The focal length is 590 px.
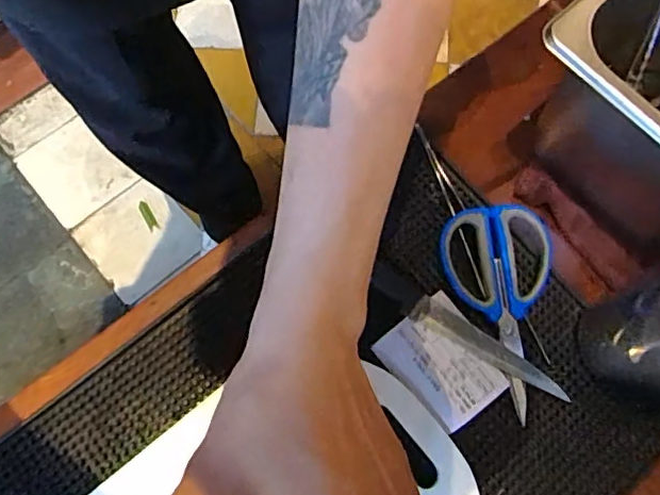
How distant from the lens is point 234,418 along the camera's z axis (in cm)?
25.0

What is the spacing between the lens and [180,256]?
115.3 cm

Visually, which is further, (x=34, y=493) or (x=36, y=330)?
(x=36, y=330)

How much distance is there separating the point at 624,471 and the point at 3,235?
1.14m

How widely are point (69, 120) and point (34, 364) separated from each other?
1.594 feet

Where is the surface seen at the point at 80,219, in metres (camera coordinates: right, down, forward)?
(-0.494, -0.055, 1.177)

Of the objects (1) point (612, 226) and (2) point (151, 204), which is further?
(2) point (151, 204)

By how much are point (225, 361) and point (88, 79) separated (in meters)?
0.43

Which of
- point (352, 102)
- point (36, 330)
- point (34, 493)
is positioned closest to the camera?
point (352, 102)

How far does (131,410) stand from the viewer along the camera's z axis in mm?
408

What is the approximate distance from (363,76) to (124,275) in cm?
100.4

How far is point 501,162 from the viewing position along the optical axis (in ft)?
1.54

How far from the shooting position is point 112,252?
45.60 inches

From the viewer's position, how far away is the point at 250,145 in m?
1.23

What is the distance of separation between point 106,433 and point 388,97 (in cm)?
30.3

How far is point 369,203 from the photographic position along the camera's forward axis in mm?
253

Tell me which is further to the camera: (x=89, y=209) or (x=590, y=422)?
(x=89, y=209)

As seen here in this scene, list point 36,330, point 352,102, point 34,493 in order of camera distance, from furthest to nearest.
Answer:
point 36,330, point 34,493, point 352,102

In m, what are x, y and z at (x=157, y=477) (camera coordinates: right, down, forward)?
(-0.113, 0.150, 0.389)

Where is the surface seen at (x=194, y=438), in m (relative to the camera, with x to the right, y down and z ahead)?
(-0.091, 0.128, 0.401)

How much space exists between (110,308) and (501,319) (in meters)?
0.89

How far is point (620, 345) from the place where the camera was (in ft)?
1.35

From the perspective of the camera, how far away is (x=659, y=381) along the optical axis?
1.306 ft
